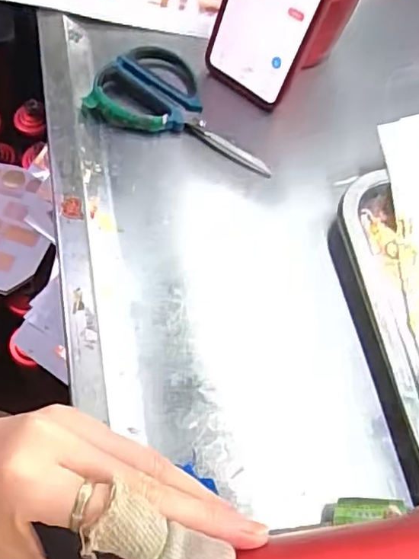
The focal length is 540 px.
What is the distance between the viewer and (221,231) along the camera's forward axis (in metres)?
0.43

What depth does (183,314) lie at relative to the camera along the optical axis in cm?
38.6

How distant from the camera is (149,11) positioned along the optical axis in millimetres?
550

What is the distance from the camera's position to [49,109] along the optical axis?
46.2cm

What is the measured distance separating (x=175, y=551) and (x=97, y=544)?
30 millimetres

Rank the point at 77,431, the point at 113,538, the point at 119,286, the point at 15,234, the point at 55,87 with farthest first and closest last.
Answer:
1. the point at 15,234
2. the point at 55,87
3. the point at 119,286
4. the point at 77,431
5. the point at 113,538

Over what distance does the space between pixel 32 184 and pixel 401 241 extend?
660 millimetres

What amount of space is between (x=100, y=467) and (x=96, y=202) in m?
0.26

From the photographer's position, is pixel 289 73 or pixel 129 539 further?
pixel 289 73

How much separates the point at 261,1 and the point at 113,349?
0.30 metres

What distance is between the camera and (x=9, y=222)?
872 mm

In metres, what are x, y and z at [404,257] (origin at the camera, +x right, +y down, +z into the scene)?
(0.137, -0.011, 0.438)

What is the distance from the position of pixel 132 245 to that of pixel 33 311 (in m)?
0.30

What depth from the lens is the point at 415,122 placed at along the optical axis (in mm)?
484

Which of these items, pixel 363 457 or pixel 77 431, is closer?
pixel 77 431

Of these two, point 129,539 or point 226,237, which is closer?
point 129,539

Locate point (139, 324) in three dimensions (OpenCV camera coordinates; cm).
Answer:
(-5.1, 3.3, 37.6)

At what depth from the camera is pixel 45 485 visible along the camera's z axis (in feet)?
0.62

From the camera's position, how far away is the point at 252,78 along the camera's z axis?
0.50 m

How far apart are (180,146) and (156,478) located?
1.019ft

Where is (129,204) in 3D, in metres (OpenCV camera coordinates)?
(-0.066, -0.056, 0.433)

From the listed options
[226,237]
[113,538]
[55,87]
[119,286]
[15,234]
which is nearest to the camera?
[113,538]

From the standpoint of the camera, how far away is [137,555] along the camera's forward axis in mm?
189
